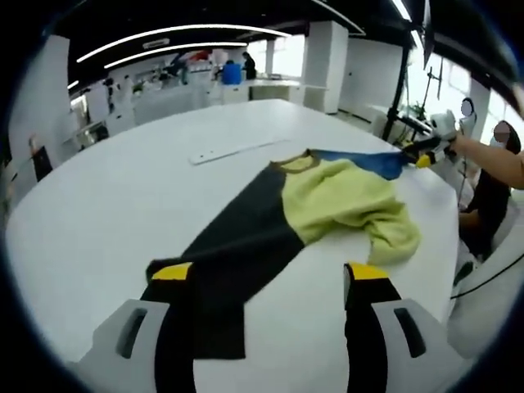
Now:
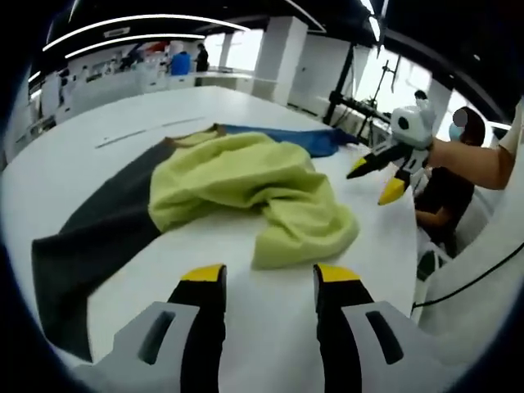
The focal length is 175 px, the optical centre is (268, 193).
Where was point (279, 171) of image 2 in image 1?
[381, 202]
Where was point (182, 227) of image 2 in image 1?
[317, 241]
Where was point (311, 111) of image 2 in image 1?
[363, 117]
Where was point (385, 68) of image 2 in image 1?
[430, 75]
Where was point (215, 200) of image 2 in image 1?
[344, 222]
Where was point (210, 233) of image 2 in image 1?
[338, 245]
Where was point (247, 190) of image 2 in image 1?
[360, 214]
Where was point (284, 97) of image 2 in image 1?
[334, 103]
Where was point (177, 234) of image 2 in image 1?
[316, 246]
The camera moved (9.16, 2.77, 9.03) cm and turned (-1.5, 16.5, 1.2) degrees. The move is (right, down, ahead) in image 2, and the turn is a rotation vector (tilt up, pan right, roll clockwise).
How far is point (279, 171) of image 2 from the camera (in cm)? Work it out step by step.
In image 1: (381, 202)
Lens distortion: too large to triangulate
Depth ≈ 18.2 cm
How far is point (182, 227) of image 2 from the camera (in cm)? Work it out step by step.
In image 1: (317, 241)
Lens distortion: too large to triangulate
Depth ≈ 16.2 cm
